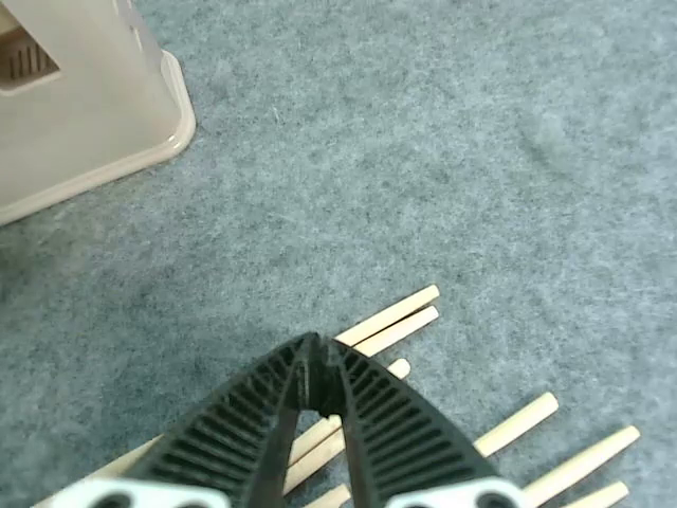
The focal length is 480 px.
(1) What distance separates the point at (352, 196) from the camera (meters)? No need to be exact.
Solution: 0.20
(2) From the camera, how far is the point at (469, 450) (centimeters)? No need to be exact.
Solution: 8
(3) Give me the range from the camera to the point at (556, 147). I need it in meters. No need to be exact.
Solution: 0.19
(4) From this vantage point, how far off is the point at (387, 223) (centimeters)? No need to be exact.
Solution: 19
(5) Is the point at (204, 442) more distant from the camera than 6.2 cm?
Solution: yes
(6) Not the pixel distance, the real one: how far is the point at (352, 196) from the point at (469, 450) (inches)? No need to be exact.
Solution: 5
